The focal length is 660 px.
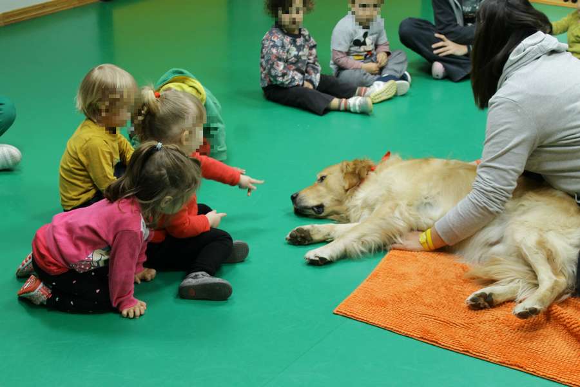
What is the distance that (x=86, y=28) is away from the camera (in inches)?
288

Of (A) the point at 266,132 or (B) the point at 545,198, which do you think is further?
(A) the point at 266,132

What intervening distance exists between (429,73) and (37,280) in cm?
436

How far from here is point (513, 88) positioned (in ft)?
8.74

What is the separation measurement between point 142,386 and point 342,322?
2.74 feet

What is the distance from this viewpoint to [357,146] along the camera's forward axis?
4520 mm

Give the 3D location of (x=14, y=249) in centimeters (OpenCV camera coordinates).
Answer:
(-134, 27, 324)

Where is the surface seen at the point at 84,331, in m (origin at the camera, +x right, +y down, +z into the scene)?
(-0.82, 0.55, 2.65)

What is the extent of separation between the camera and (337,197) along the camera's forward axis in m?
3.65

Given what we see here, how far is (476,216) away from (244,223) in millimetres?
1253

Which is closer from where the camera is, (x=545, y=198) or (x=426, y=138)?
(x=545, y=198)

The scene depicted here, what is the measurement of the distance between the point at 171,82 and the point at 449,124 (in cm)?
205

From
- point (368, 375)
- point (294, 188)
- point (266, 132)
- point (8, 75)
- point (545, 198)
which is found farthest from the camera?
point (8, 75)

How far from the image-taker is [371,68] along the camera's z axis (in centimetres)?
567

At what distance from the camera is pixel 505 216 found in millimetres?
2986

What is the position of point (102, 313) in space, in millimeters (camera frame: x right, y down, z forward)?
(-784, 502, 2773)

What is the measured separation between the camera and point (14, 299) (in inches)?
112

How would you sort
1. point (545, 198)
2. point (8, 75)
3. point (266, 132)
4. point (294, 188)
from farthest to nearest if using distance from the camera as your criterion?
1. point (8, 75)
2. point (266, 132)
3. point (294, 188)
4. point (545, 198)

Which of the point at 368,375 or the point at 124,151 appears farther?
the point at 124,151

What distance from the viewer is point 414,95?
556 centimetres

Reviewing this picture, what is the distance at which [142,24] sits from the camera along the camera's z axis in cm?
760

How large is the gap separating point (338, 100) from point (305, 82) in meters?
0.36

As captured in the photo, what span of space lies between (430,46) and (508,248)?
358cm
